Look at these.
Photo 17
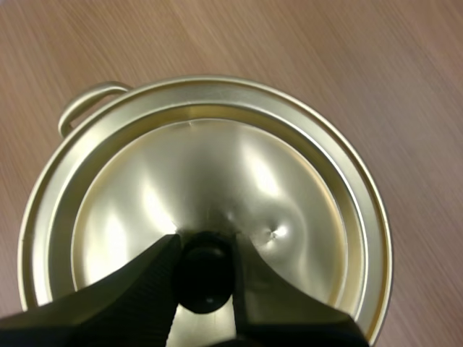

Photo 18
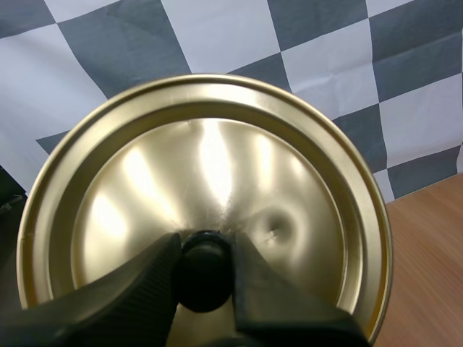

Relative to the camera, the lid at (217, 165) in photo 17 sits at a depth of 14.7 centimeters.
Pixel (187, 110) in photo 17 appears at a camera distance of 14.5 centimeters.
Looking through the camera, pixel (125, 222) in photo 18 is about 14.9 centimeters away.
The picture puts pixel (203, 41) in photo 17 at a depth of 24.9 centimeters.
